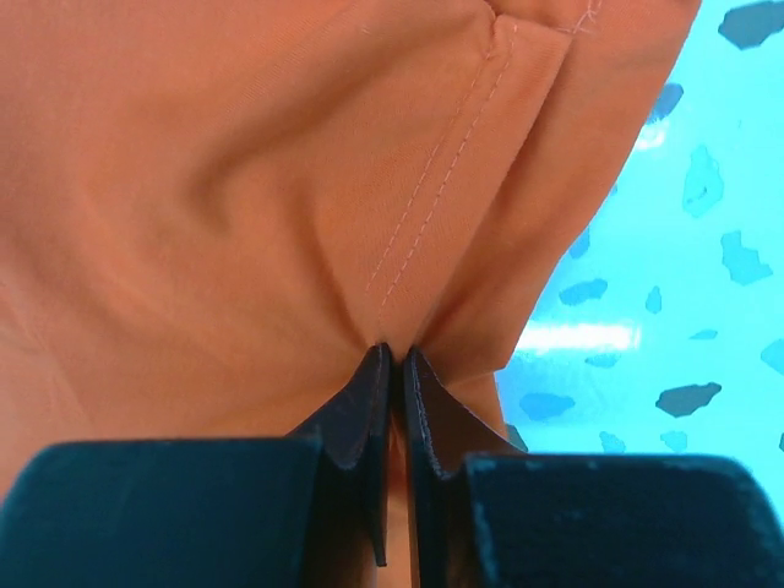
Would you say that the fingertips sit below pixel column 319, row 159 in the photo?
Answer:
Yes.
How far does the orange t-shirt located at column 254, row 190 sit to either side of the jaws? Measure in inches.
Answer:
Left: 1.6 in.
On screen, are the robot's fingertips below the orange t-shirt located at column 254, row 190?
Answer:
Yes.
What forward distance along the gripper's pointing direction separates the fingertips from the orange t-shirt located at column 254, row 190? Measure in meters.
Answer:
0.031 m.
